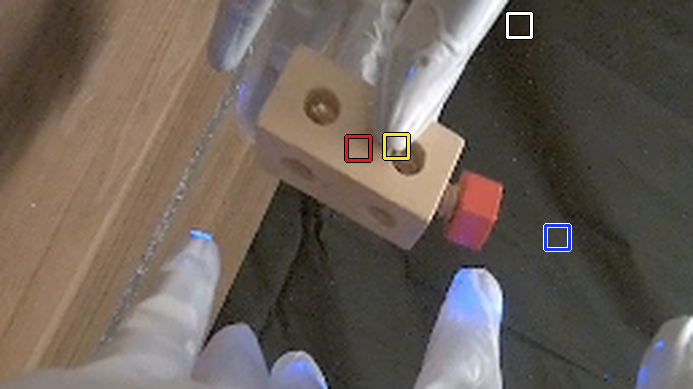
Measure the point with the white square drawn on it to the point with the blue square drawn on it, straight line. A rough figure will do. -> 296 millimetres.
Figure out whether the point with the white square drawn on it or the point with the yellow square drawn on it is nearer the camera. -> The point with the yellow square drawn on it.
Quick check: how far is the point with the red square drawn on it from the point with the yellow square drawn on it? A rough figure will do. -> 13 millimetres.
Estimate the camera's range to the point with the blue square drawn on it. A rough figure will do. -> 768 millimetres.
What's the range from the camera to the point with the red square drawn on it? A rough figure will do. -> 204 millimetres.
